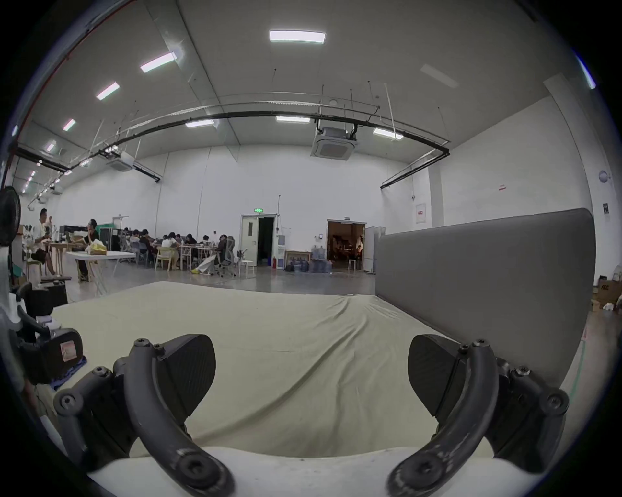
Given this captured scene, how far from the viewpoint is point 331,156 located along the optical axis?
438.2cm

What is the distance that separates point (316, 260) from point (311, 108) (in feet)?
16.723

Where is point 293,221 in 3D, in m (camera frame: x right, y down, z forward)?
(-0.667, -1.074, 7.158)

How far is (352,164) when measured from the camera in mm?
7329

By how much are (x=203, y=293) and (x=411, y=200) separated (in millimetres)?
8721

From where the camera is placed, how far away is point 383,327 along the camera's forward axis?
0.797m

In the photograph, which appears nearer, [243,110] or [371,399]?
[371,399]

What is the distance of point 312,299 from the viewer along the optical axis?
51.55 inches

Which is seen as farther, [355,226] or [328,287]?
[355,226]

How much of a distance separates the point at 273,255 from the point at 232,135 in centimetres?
510.0

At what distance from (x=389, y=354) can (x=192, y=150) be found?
9905 mm

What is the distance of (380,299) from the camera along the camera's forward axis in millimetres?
1342

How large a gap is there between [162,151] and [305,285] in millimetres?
9476

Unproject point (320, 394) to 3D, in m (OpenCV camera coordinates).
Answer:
(0.025, 0.377, 0.377)

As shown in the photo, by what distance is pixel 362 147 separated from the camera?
6.859 m

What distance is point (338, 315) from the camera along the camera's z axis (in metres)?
0.987

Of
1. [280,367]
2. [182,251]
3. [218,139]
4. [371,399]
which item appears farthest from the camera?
[218,139]

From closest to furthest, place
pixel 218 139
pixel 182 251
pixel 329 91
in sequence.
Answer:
pixel 329 91, pixel 182 251, pixel 218 139

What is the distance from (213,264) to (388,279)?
454.5cm

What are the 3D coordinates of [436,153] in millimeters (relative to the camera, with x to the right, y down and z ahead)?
(4984, -3777, 5545)

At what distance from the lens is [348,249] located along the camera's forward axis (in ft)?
25.827

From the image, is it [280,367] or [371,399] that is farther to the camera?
[280,367]

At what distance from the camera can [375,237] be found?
6595 mm
